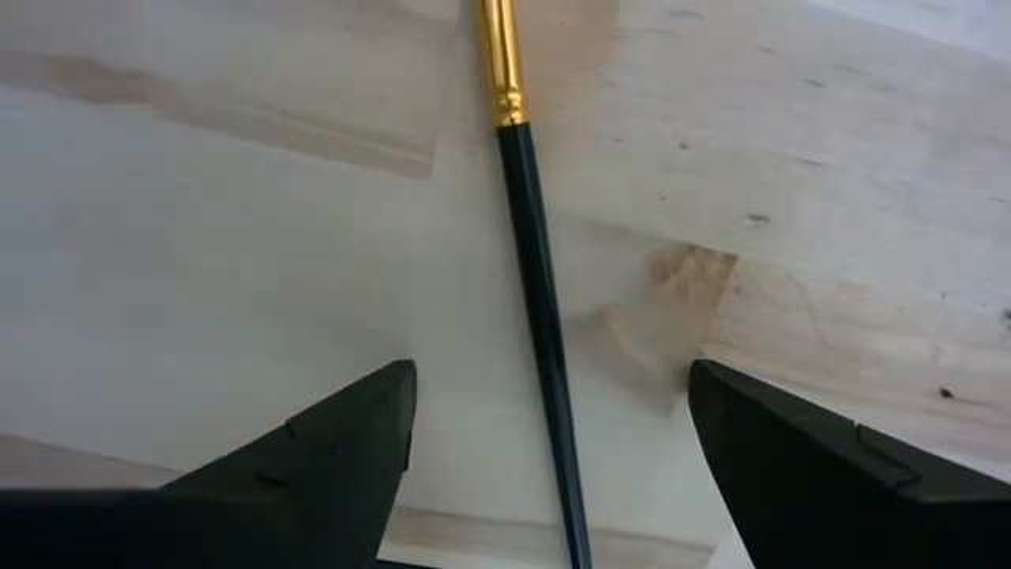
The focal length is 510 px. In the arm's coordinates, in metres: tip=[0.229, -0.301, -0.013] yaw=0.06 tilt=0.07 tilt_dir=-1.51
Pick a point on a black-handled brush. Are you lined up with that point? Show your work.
Black-handled brush: pixel (536, 301)
Where the gripper would land: (557, 374)
Offset right in the image ≈ -0.005 m
Offset up in the image ≈ 0.017 m
Image right, in the arm's axes = (cos(yaw), sin(yaw)) = (cos(0.06), sin(0.06)) = (0.998, 0.060)
Image up, in the arm's axes = (-sin(yaw), cos(yaw)) = (-0.060, 0.998)
Move = offset right · image right + offset up · image up = -0.005 · (0.998, 0.060) + 0.017 · (-0.060, 0.998) = (-0.006, 0.017) m
Goal = tip + move = (0.229, -0.301) + (-0.006, 0.017) = (0.223, -0.284) m
Length of the move = √((-0.006)² + 0.017²) = 0.018 m
Lined up (within 0.02 m)? 0.018 < 0.02, so yes
